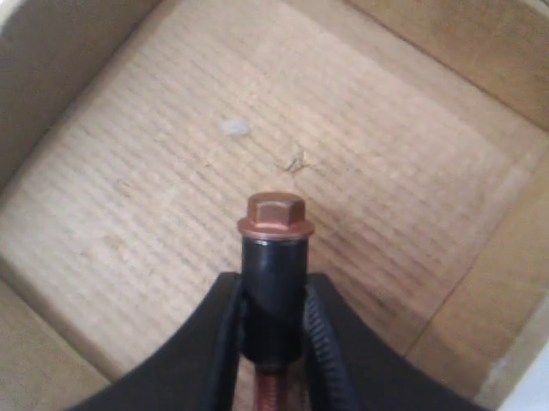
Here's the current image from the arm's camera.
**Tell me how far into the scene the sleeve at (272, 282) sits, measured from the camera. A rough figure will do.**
Around 4 inches

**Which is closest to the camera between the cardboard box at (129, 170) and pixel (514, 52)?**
Pixel (514, 52)

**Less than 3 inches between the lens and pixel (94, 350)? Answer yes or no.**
No

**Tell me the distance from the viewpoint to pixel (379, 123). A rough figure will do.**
Around 6 inches

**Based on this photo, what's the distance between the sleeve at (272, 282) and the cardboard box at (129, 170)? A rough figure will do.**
Around 3 inches

